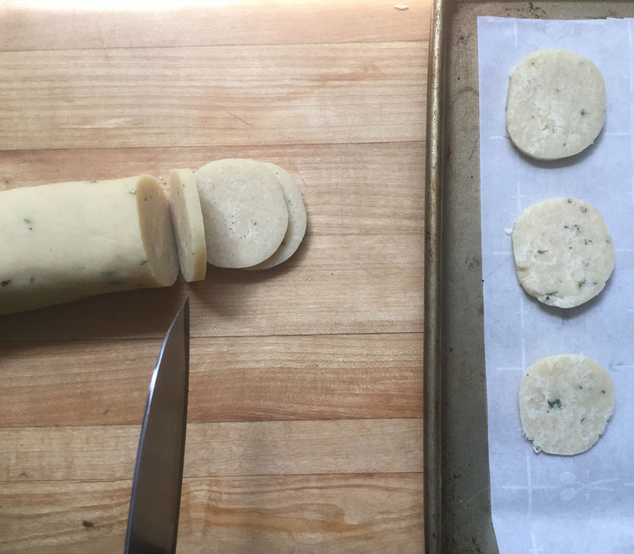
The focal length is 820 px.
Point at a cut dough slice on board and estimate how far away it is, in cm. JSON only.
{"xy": [187, 223], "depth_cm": 36.1}
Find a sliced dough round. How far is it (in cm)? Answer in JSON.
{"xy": [562, 251], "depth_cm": 37.9}
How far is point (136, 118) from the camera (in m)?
0.40
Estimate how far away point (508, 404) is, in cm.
37.4
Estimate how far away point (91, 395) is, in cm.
38.0
